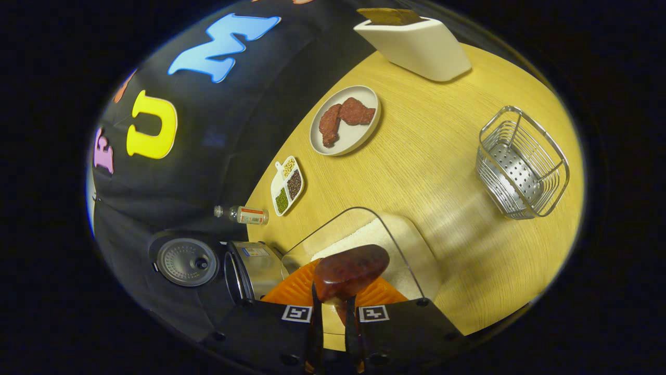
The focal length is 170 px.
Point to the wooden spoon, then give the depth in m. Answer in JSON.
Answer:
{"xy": [349, 271], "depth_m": 0.071}

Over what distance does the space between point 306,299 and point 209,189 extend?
2.583 ft

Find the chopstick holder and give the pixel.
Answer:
(520, 163)

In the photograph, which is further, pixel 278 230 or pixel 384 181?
pixel 278 230

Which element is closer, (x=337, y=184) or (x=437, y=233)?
(x=437, y=233)

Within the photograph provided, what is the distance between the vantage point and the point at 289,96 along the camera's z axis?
49.3cm

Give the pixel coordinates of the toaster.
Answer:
(415, 44)

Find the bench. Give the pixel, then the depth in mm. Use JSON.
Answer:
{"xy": [442, 155], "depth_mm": 212}

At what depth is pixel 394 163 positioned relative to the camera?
270mm

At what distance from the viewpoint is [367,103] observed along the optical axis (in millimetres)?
315

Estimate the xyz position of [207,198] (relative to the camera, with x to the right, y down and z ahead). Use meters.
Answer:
(-0.617, 0.046, 0.641)

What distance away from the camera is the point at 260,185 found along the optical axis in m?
0.675

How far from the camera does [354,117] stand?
0.323 m

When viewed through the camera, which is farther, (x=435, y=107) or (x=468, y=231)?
(x=435, y=107)

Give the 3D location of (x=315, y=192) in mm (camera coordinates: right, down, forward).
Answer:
(-46, 6, 400)

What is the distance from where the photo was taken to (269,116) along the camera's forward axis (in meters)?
0.528

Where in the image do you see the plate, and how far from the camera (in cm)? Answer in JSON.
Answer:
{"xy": [345, 122], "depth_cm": 34.3}

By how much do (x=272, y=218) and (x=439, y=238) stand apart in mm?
499

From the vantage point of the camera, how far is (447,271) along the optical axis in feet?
0.560

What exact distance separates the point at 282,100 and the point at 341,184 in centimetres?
42.9

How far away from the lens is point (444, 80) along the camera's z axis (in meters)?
0.189

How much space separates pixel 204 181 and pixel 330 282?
0.779m
